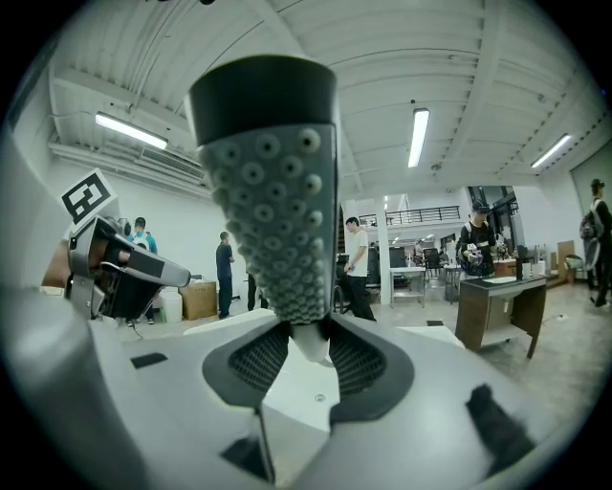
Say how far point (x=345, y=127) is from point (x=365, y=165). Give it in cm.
108.2 centimeters
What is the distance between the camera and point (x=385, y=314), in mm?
2349 millimeters
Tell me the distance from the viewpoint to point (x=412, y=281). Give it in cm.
281.4 centimeters
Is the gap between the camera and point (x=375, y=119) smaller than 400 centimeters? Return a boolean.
true
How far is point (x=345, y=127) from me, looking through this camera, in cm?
175.0 centimeters
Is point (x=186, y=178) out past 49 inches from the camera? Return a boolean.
true
